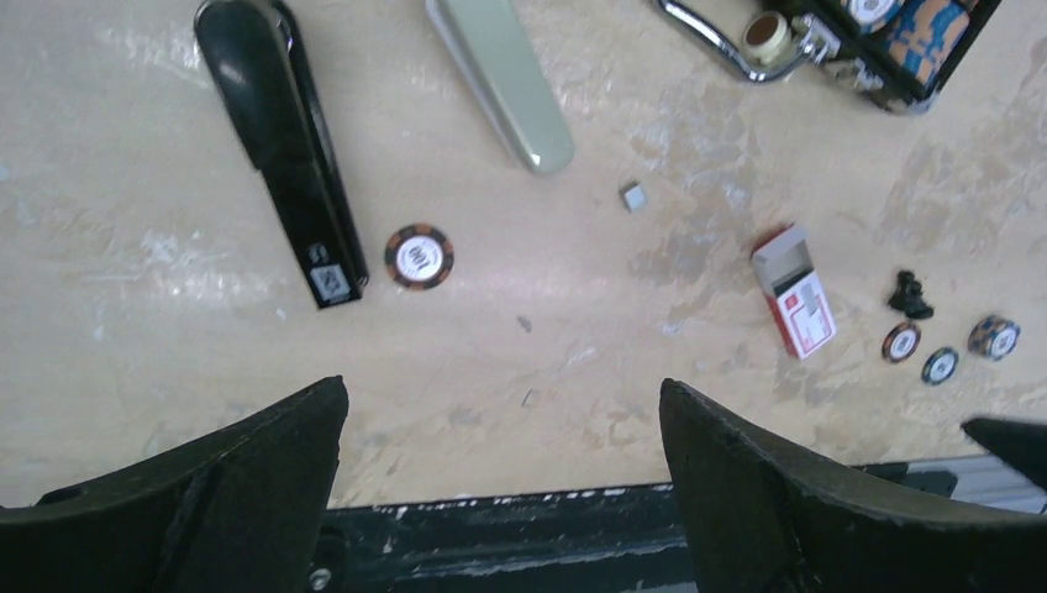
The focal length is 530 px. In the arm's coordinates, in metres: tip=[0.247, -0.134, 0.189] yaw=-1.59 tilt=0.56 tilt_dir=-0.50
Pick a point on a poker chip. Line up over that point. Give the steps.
Poker chip: pixel (420, 250)
Where the gripper would land: (428, 241)
Error right in the picture ≈ -0.005 m
Error up in the picture ≈ -0.005 m
Picture right, in the arm's axes = (cos(yaw), sin(yaw)) = (cos(-1.59), sin(-1.59)) = (-0.019, -1.000)
Picture up, in the arm's axes = (-sin(yaw), cos(yaw)) = (1.000, -0.019)
Move = error right × picture right + error up × picture up = -0.005 × (-0.019, -1.000) + (-0.005) × (1.000, -0.019) = (-0.005, 0.005) m
Target = tip + move = (0.247, -0.134) + (-0.005, 0.005) = (0.242, -0.129) m
Distance to move = √((-0.005)² + 0.005²) = 0.007 m
Lined up to begin with (within 0.02 m)? 0.007 < 0.02, so yes
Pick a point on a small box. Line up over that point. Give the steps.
Small box: pixel (794, 293)
Where the gripper would land: (428, 241)
Error right in the picture ≈ 0.261 m
Error up in the picture ≈ -0.052 m
Picture right, in the arm's axes = (cos(yaw), sin(yaw)) = (cos(-1.59), sin(-1.59)) = (-0.019, -1.000)
Picture up, in the arm's axes = (-sin(yaw), cos(yaw)) = (1.000, -0.019)
Move = error right × picture right + error up × picture up = 0.261 × (-0.019, -1.000) + (-0.052) × (1.000, -0.019) = (-0.057, -0.260) m
Target = tip + move = (0.247, -0.134) + (-0.057, -0.260) = (0.190, -0.394) m
Distance to move = √((-0.057)² + (-0.260)²) = 0.266 m
Lined up to begin with (within 0.02 m)? 0.266 ≥ 0.02, so no
